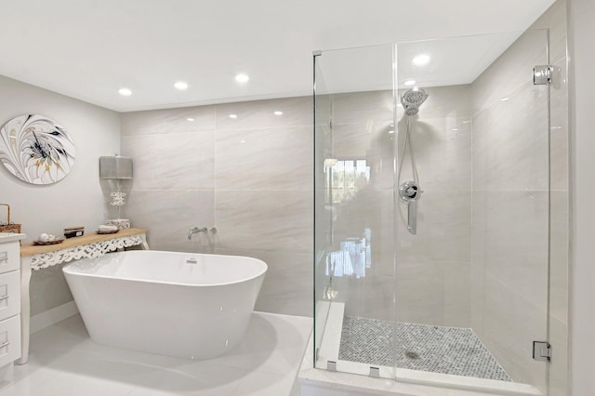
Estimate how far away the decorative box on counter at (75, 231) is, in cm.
260.7
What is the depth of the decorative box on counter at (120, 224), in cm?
304.1
